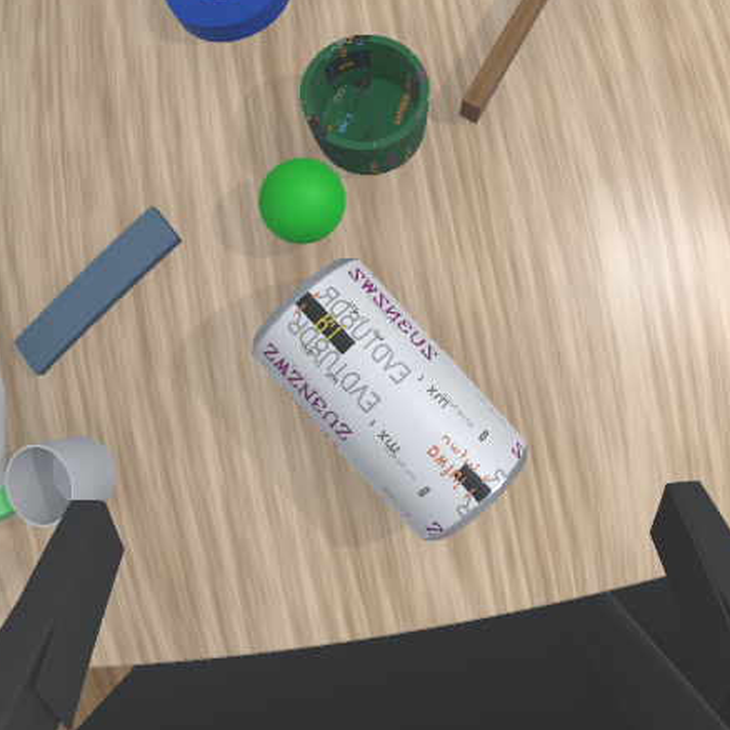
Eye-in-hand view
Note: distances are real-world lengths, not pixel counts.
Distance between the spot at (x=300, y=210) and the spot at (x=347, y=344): 0.07 metres
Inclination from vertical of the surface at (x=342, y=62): 1°
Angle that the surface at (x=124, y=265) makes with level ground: 0°
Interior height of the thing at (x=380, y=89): 0.04 metres
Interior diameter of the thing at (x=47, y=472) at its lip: 0.04 metres
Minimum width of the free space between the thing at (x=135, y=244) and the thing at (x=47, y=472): 0.04 metres
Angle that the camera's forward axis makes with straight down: 4°
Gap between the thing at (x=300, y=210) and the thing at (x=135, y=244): 0.05 metres
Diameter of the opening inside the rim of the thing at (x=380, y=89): 0.05 metres
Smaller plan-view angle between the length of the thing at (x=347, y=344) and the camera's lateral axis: 47°
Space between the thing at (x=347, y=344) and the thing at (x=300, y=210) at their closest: 0.02 metres
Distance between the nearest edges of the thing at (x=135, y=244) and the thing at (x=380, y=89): 0.09 metres
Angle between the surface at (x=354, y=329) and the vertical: 71°
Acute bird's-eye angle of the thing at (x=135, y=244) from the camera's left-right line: 40°
